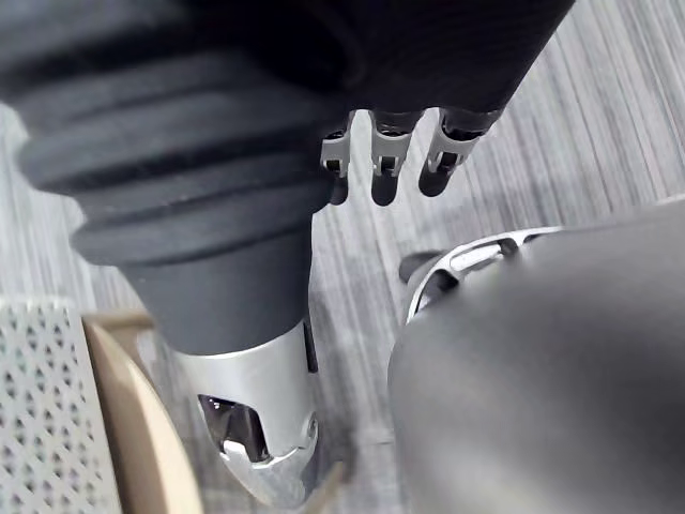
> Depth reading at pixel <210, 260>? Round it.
5 cm
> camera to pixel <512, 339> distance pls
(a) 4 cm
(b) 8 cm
b
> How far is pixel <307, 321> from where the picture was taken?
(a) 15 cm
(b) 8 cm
b
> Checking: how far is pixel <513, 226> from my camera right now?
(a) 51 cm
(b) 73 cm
a
